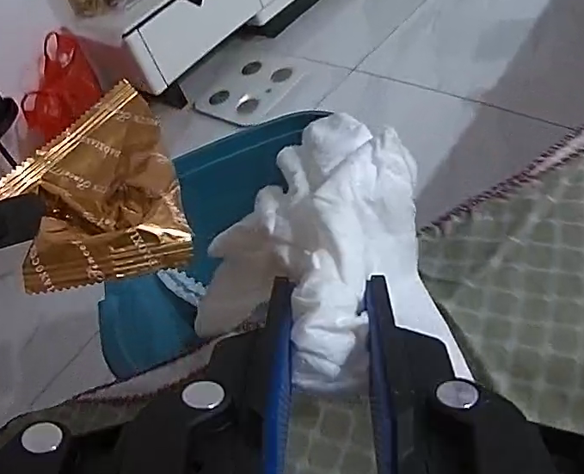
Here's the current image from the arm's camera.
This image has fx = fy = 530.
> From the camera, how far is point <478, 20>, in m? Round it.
1.47 m
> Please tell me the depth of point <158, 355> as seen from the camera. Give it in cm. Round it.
34 cm
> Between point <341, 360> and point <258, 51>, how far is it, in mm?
1756 mm
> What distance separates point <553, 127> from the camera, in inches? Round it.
45 in
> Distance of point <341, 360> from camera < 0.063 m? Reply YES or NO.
NO
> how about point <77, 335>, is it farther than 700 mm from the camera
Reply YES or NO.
YES
